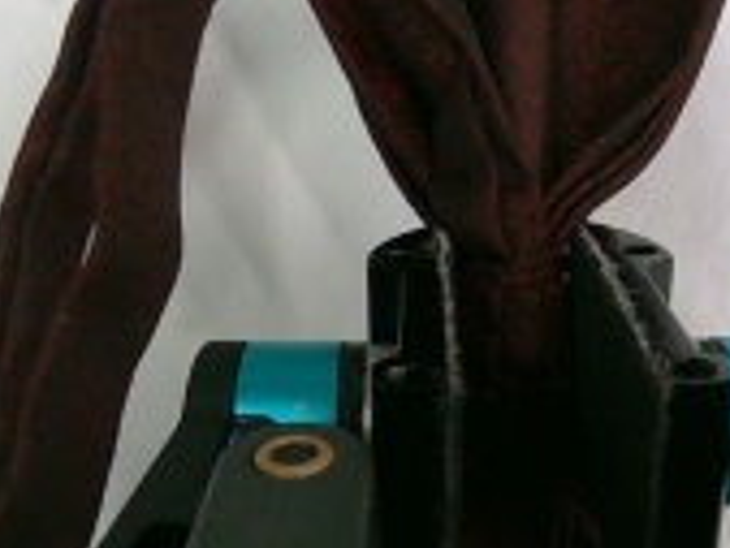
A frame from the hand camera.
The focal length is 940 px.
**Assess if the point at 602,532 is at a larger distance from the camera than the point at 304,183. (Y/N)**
N

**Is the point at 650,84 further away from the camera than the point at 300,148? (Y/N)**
N

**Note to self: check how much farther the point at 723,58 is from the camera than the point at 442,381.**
0.066 m

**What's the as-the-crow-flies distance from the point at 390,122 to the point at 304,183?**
0.040 m

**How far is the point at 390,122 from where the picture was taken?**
0.112 m

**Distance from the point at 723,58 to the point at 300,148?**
0.069 m

